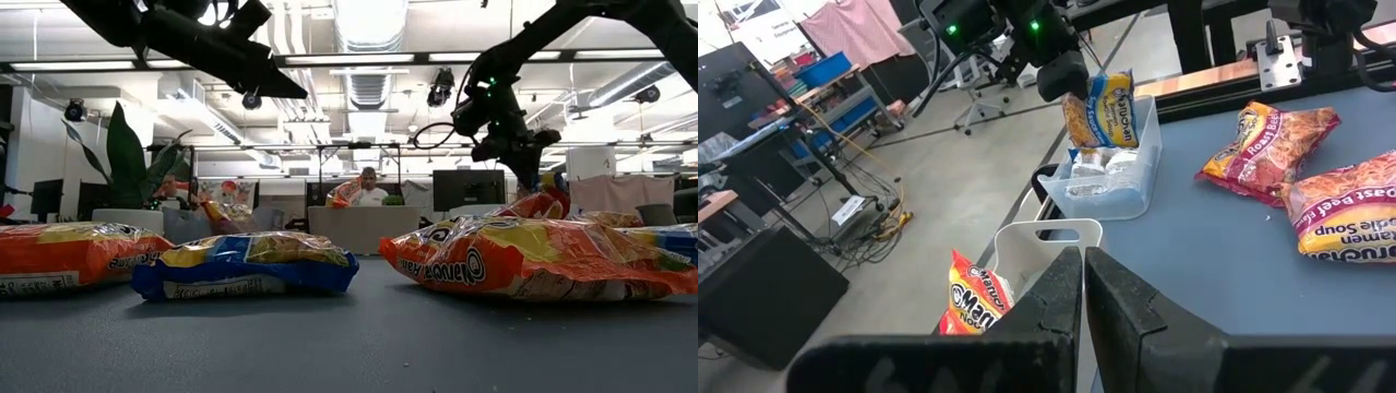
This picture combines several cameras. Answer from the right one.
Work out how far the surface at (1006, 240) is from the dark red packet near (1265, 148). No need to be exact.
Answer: Close to 0.3 m.
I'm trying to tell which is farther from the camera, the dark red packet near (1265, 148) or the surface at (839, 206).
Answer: It would be the surface at (839, 206).
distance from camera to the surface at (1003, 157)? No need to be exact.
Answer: Around 2.9 m.
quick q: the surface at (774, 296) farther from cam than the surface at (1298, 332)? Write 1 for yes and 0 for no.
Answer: 1
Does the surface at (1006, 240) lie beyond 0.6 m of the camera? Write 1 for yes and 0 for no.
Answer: 0
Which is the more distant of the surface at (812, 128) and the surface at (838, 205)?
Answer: It would be the surface at (838, 205).
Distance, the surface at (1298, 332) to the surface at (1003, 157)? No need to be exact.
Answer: Roughly 2.7 m.
